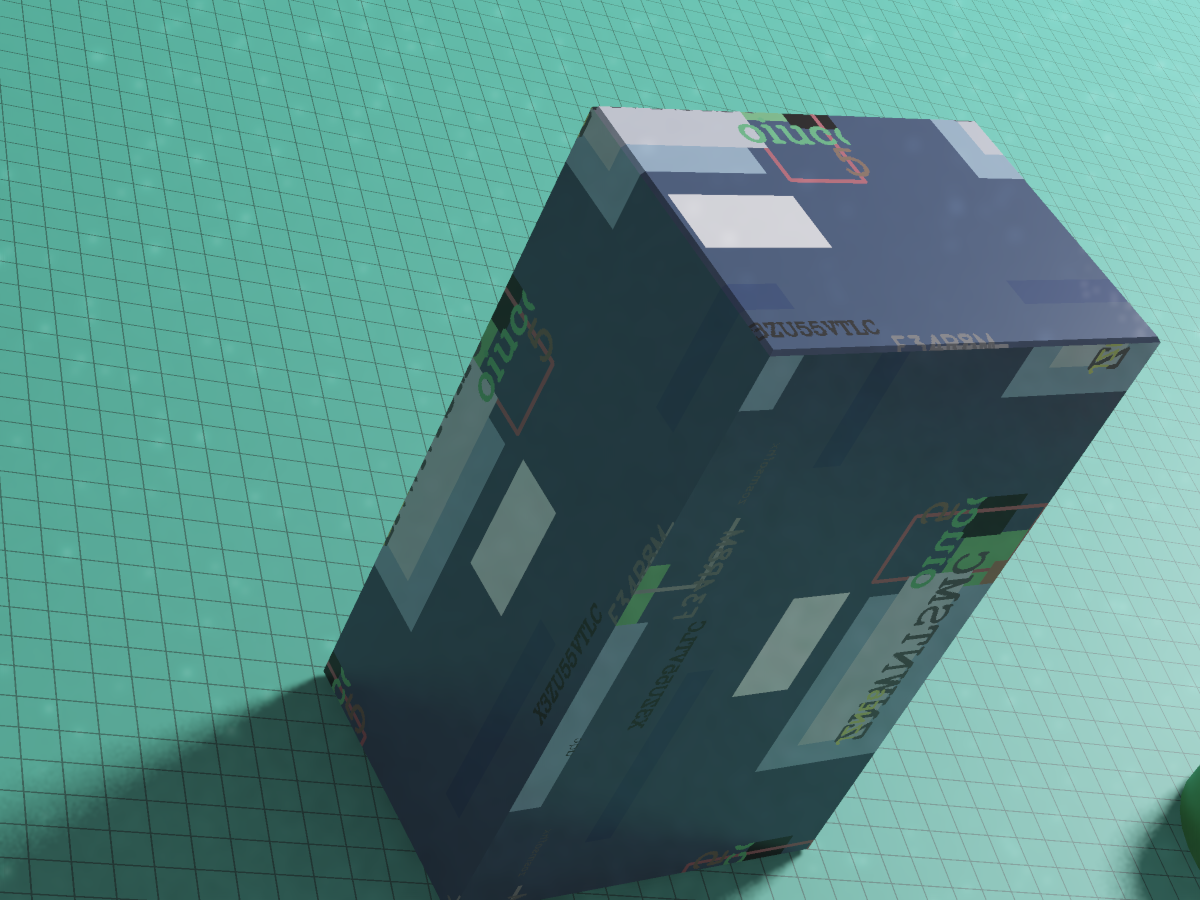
Give the depth of the box @ column 720, row 491 relative to the camera. In meters, please.
=> 0.429 m
Give the depth of pixel column 789, row 634 relative to the camera. In meters, please.
=> 0.477 m
Give the depth of pixel column 571, row 580 relative to the camera. In meters, please.
=> 0.456 m
